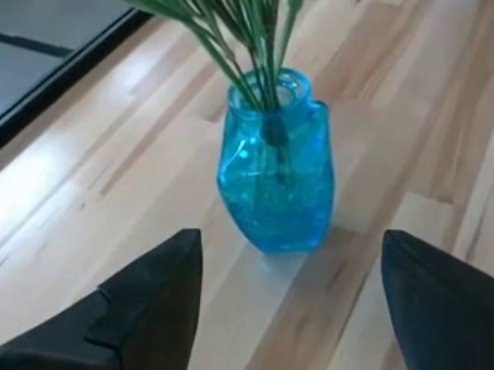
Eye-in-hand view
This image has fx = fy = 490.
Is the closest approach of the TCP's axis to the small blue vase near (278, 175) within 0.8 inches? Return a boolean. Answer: False
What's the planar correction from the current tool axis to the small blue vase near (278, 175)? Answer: 0.1 inches right / 1.7 inches down.
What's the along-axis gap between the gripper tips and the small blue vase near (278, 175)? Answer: 6.7 inches.
